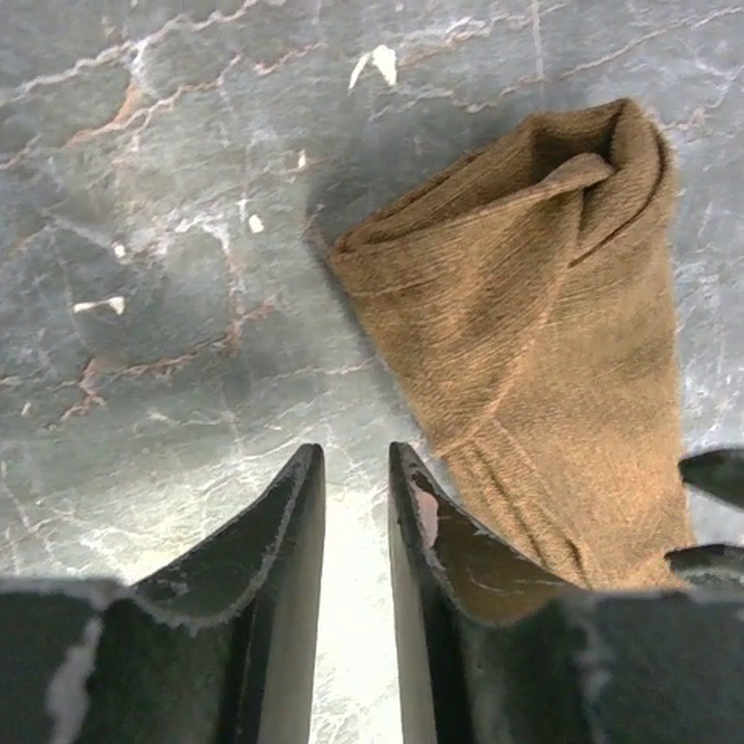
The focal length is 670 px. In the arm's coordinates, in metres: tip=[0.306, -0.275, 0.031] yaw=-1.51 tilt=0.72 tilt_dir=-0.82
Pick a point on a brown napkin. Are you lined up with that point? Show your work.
Brown napkin: pixel (504, 275)
Spot straight below the gripper: (309, 422)
Gap right in the picture: about 0.034 m
Gap up in the picture: about 0.038 m
Picture right, in the arm's axes = (cos(yaw), sin(yaw)) = (cos(-1.51), sin(-1.51)) = (0.061, -0.998)
Picture up, in the arm's axes = (-sin(yaw), cos(yaw)) = (0.998, 0.061)
Move = gap right * picture right + gap up * picture up = 0.034 * (0.061, -0.998) + 0.038 * (0.998, 0.061) = (0.040, -0.032) m
New position = tip + move = (0.306, -0.275) + (0.040, -0.032) = (0.346, -0.307) m
Distance to move = sqrt(0.040^2 + (-0.032)^2) = 0.051 m
Lined up (within 0.02 m)? 0.051 >= 0.02, so no
